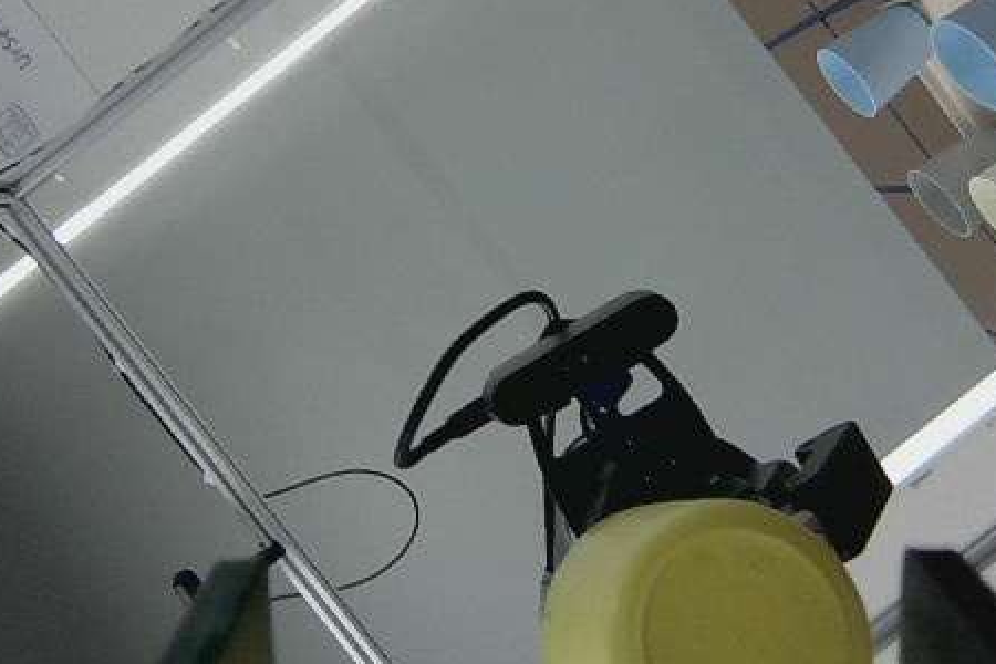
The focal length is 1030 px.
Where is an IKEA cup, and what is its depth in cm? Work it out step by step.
Position in the image: (868, 63)
Edge pixels: (836, 92), (918, 11)
Apparent size = sqrt((918 - 836)^2 + (92 - 11)^2) = 115 px
True size ≈ 9.9 cm
Distance from the camera = focal length * true size / apparent size = 1030 * 9.9 / 115 = 88.7 cm
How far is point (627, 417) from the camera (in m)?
0.409
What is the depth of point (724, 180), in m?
2.545
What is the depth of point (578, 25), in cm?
252.2
